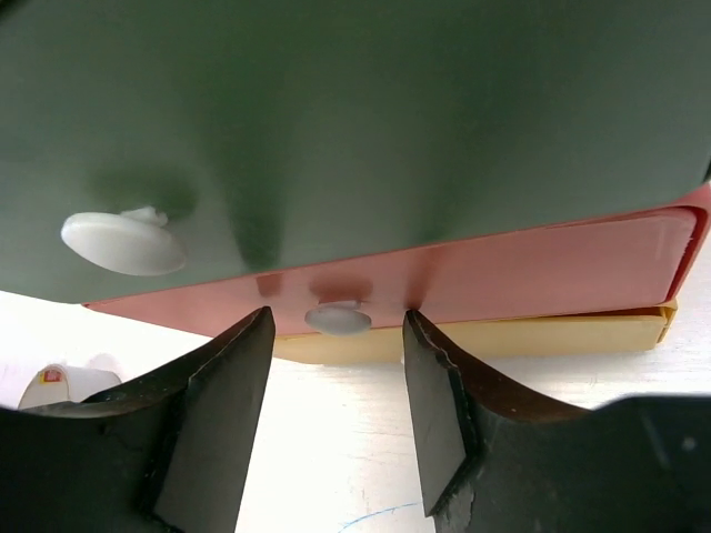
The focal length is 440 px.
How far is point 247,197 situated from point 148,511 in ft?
0.17

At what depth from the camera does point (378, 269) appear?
4.16 inches

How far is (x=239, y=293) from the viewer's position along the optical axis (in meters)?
0.13

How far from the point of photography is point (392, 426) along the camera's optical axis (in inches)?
9.34

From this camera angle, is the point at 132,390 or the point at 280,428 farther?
the point at 280,428

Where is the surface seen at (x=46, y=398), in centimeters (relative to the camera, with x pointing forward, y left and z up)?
(37.5, 27.0, -10.9)

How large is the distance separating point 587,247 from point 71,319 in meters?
0.50

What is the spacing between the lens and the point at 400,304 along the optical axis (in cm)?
13.5

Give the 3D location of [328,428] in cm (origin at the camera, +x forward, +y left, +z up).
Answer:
(25.7, 1.6, -9.2)

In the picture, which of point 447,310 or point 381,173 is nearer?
point 381,173

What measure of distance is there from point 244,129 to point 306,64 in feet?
0.05

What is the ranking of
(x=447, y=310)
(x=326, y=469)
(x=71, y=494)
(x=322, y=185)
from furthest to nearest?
1. (x=326, y=469)
2. (x=447, y=310)
3. (x=322, y=185)
4. (x=71, y=494)

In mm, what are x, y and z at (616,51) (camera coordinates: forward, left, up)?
(43, -26, 22)

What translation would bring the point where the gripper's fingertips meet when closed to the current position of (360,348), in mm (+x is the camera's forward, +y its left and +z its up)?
(61, -9, -20)

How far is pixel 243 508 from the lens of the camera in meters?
0.27

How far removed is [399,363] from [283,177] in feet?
0.64

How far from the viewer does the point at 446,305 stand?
133 millimetres

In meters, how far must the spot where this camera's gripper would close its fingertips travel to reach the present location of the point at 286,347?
0.07

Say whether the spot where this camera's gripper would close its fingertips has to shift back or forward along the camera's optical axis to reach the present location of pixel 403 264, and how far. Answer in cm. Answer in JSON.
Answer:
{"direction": "back", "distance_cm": 4.8}

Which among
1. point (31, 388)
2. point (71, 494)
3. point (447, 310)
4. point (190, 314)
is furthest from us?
point (31, 388)

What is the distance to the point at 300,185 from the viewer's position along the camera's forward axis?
7.0 cm

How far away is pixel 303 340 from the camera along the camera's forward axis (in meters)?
0.20

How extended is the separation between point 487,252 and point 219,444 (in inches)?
2.75

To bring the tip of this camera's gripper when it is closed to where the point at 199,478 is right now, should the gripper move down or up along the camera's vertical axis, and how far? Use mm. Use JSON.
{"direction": "down", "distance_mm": 22}

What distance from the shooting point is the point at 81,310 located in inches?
17.45
